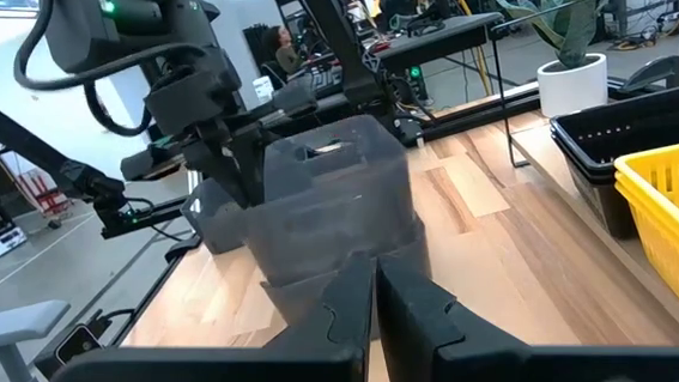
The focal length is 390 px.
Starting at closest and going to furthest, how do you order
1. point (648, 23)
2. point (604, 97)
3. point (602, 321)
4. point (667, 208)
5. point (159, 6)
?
point (667, 208), point (602, 321), point (159, 6), point (604, 97), point (648, 23)

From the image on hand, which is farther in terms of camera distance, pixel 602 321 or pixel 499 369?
pixel 602 321

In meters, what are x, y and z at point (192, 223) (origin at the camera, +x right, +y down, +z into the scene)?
(-0.232, 0.051, 0.610)

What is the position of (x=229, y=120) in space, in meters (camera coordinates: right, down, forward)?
(-0.094, -0.060, 0.331)

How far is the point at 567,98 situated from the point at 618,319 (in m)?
0.45

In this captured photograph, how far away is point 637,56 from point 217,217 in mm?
3719

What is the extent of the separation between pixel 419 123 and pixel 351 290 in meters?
0.72

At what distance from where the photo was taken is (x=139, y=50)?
0.30 meters

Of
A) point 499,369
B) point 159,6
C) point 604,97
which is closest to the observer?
point 499,369

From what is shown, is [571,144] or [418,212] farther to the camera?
[418,212]

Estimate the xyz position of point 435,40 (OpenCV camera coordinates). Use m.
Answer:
(0.266, -0.418, 1.080)

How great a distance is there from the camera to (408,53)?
43.41 inches

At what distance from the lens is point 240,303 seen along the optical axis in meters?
0.44

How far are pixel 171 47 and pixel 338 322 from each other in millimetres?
294

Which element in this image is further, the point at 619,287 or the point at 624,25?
the point at 624,25

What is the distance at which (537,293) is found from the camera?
310mm

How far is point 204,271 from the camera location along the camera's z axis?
554mm

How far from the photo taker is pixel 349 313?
0.07m

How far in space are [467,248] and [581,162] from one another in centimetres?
16.2

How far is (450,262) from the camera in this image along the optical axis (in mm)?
382

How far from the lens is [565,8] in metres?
0.56

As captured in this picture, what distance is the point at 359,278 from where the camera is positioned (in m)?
0.09

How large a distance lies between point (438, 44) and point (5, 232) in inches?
167.17
